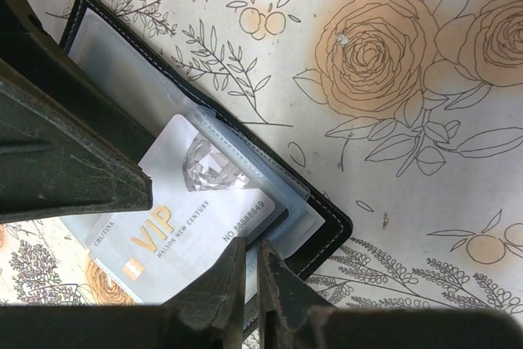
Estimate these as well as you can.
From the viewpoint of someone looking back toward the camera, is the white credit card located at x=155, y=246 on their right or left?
right
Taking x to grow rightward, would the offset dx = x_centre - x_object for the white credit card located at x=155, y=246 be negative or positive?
positive
